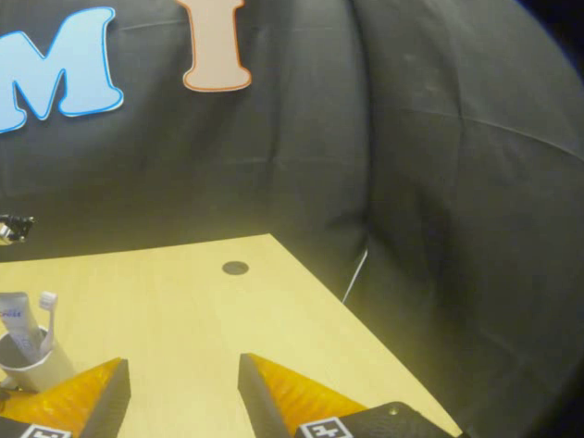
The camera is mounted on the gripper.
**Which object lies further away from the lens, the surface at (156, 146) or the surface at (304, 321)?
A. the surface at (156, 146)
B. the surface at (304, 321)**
A. the surface at (156, 146)

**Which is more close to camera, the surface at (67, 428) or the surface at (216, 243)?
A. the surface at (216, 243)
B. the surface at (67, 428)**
B. the surface at (67, 428)

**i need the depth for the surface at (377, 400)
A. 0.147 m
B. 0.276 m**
B. 0.276 m

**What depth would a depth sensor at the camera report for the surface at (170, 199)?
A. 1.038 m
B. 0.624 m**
B. 0.624 m

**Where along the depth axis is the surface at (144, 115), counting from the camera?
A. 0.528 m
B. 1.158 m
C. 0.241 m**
A. 0.528 m

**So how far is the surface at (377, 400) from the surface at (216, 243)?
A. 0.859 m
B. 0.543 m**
B. 0.543 m

